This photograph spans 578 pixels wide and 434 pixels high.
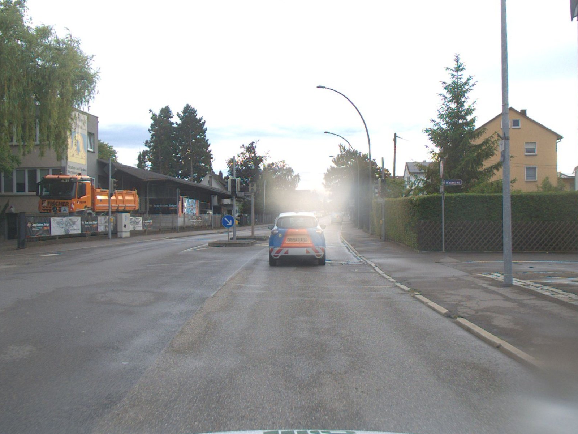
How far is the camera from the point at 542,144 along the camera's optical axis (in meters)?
64.3

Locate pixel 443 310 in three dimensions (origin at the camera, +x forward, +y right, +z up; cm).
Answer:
(928, 245, -140)

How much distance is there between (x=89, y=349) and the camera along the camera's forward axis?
6404mm

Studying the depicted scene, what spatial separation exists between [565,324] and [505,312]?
99 cm

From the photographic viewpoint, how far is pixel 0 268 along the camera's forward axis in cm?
1551

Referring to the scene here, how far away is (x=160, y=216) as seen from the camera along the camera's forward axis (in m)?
42.1

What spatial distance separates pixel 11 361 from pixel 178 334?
6.44ft

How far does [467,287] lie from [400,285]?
1520 millimetres

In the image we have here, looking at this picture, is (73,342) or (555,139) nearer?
(73,342)

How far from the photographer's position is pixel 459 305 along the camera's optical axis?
373 inches

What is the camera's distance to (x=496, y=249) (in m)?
20.6

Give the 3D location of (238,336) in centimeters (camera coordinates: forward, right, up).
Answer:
(726, -63, -142)

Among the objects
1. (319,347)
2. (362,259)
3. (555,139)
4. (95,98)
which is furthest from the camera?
(555,139)

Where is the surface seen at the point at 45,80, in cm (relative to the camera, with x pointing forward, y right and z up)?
(2553, -1075, 572)

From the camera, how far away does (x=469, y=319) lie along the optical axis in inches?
321

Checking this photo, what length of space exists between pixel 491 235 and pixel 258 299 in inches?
539

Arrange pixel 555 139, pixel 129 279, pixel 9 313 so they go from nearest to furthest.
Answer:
pixel 9 313
pixel 129 279
pixel 555 139

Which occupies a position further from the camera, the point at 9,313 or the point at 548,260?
the point at 548,260

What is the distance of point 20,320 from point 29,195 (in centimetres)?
3396

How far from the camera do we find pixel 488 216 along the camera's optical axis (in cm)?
2073

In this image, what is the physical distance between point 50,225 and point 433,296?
67.5 feet

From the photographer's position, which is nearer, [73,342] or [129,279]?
[73,342]

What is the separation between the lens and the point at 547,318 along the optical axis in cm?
813
